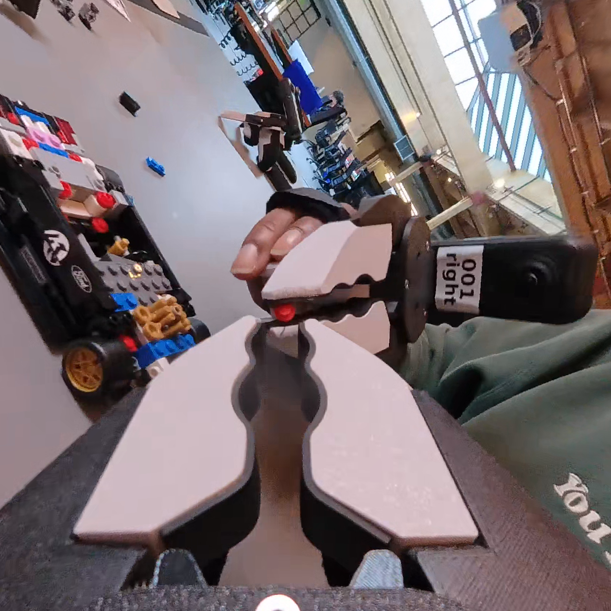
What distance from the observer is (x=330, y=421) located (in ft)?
0.271

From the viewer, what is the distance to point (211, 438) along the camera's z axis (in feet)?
0.249

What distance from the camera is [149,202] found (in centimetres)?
28.8

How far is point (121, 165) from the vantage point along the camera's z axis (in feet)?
0.924

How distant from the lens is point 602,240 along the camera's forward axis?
5.058 m

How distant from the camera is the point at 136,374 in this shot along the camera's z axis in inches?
6.29

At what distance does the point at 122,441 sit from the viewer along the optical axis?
0.074 meters

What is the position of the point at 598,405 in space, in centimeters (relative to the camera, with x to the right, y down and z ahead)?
(21.0, 7.7, 29.0)

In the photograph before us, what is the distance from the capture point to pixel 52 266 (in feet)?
0.504

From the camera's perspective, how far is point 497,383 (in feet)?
1.189

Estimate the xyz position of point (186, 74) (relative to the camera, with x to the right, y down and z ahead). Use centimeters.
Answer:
(-25.3, -46.5, 86.8)

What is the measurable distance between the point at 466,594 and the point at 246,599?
31mm

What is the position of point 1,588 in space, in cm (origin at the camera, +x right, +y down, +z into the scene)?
(-4.3, 4.0, 4.8)
